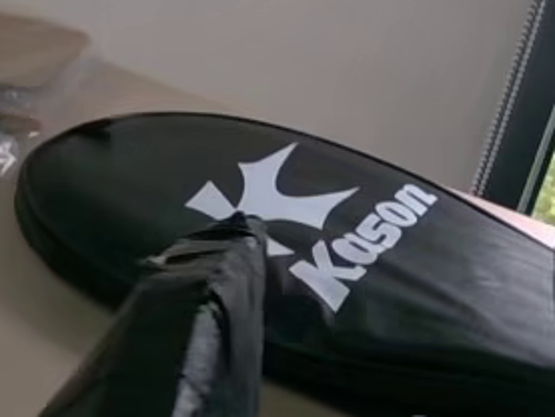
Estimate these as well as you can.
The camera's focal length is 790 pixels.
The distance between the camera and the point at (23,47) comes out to 49cm.
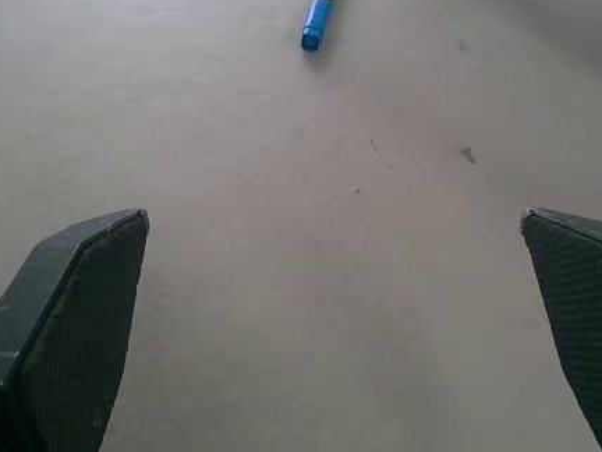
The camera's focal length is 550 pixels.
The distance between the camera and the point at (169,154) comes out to 19cm.
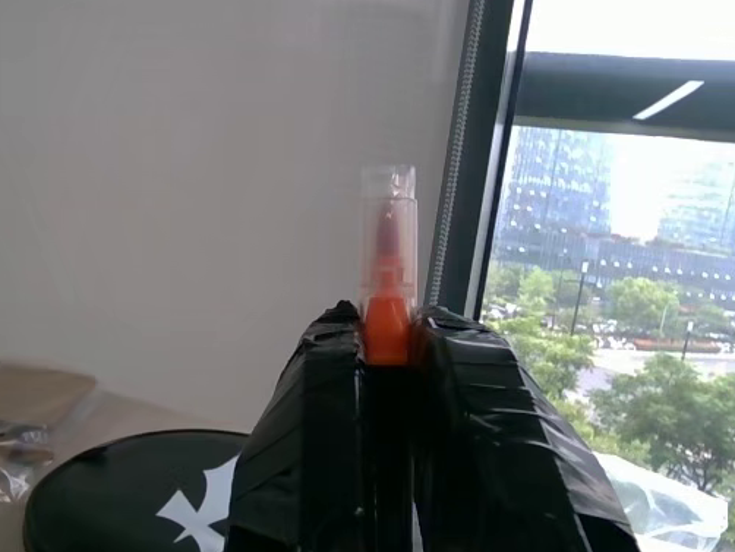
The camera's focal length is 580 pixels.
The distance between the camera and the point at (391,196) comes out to 9cm.
